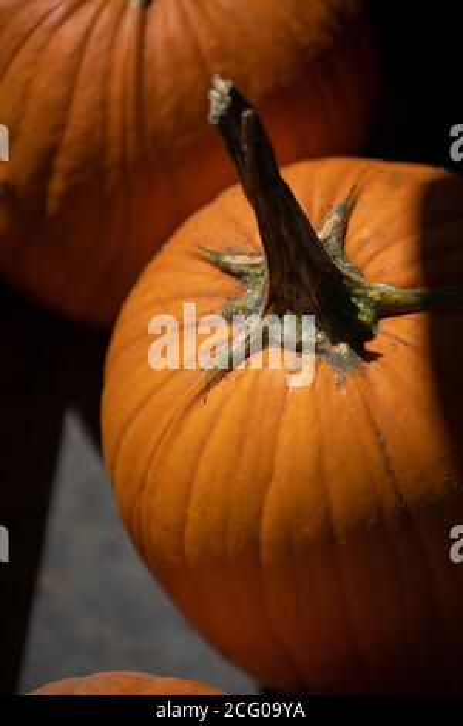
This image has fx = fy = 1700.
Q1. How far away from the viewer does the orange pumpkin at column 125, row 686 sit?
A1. 1.172 m

